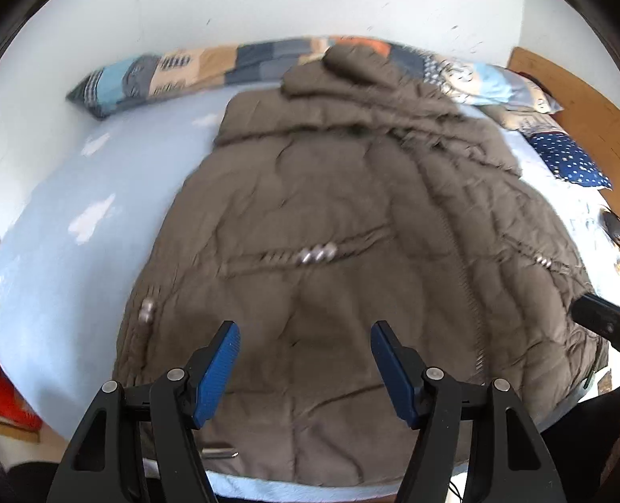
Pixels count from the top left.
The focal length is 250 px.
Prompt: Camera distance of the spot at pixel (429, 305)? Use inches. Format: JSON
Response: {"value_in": 6.2}

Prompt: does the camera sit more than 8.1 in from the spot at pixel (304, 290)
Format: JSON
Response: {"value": false}

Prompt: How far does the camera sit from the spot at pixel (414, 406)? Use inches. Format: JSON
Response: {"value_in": 2.3}

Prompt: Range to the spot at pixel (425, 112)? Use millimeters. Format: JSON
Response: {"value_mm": 277}

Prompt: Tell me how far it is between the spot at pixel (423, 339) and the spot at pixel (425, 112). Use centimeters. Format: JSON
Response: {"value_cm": 29.9}

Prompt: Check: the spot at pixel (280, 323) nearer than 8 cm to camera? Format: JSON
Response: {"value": false}

